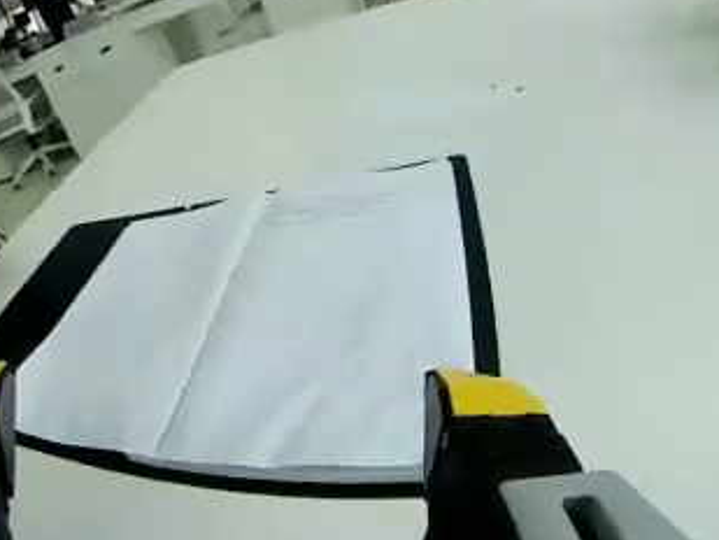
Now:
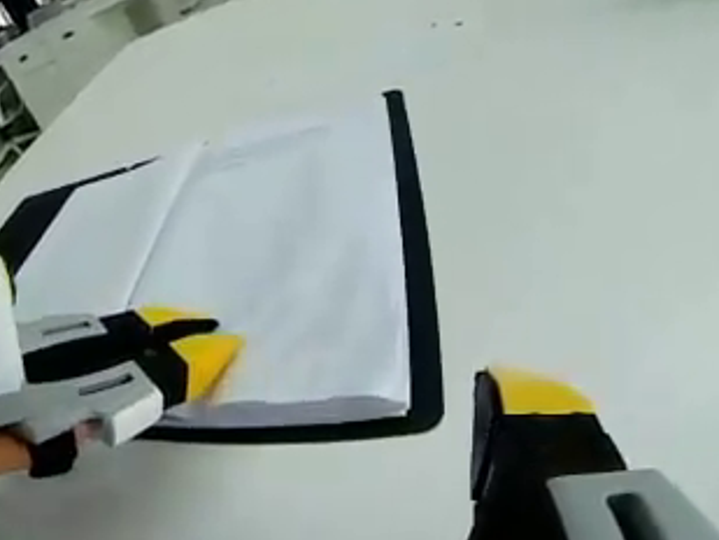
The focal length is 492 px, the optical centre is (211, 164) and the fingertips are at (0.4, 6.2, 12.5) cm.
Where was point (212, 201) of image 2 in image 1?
[281, 255]
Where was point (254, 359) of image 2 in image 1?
[330, 418]
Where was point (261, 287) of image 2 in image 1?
[335, 349]
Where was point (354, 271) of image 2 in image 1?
[427, 340]
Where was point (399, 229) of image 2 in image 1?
[467, 298]
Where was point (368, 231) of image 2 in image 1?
[439, 301]
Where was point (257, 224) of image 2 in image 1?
[327, 284]
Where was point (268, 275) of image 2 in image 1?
[341, 338]
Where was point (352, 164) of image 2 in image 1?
[421, 231]
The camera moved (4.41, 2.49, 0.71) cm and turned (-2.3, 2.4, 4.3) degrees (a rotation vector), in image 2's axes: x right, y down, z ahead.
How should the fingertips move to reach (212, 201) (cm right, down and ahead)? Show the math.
Same point in image 1: (281, 255)
Lens distortion: small
Without the rotation = (281, 255) rotated by (2.3, -2.4, -4.3) degrees = (266, 230)
Disparity in x = 266 - 212 = 54 px
Pixels from centre = 266 - 211 = 55 px
Depth = (focal length · move right - pixels from centre · move ahead) / disparity = (492 · 4.41 - 55 · 0.71) / 54 = (2169.72 - 39.05) / 54 = 2130.67 / 54 = 39.5 cm
Right of the camera = (x - centre x) · depth / focal length = (212 - 211) · 39.5 / 492 = 0.1 cm
Down from the camera = (y - centre y) · depth / focal length = (201 - 164) · 39.5 / 492 = 3.0 cm
Offset = (right, down, depth) - fingertips = (0.1, 3.0, 39.5) - (0.4, 6.2, 12.5) = (-0.3, -3.2, 27.0) cm
Between the fingers? no
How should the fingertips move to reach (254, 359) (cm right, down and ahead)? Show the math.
Same point in image 1: (330, 418)
Lens distortion: too large to triangulate
Depth by eye ≈ 24.1 cm
Right of the camera ≈ 2.3 cm
Down from the camera ≈ 10.1 cm
Offset = (right, down, depth) - fingertips = (2.3, 10.1, 24.1) - (0.4, 6.2, 12.5) = (1.9, 3.9, 11.6) cm
Between the fingers? no
